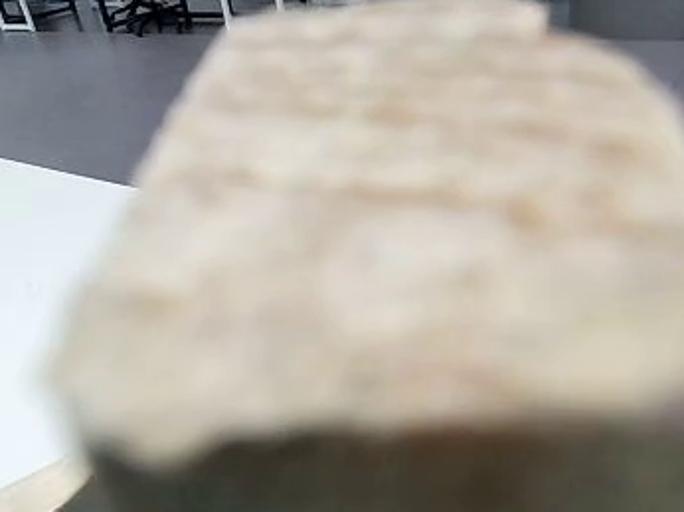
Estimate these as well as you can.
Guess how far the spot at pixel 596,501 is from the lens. about 40 mm
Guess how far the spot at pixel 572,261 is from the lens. about 43 mm
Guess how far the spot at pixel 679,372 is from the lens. about 39 mm
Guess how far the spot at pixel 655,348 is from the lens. about 39 mm
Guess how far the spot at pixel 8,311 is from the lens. about 432 mm
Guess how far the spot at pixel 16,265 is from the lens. about 487 mm
